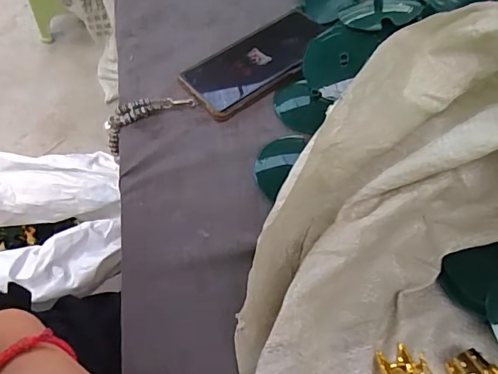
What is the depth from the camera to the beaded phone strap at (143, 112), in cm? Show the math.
Opposite edges: (110, 153), (194, 98)
Physical size across the line of sight: about 9.7 cm
Size in the image = sqrt((194 - 110)^2 + (153 - 98)^2) = 100 px
Focal length: about 440 px
Depth = focal length * physical size / size in the image = 440 * 9.7 / 100 = 42.7 cm
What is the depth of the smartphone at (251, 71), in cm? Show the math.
Opposite edges: (197, 101), (322, 26)
Physical size across the line of sight: about 14.9 cm
Size in the image = sqrt((322 - 197)^2 + (101 - 26)^2) = 146 px
Depth = focal length * physical size / size in the image = 440 * 14.9 / 146 = 44.9 cm
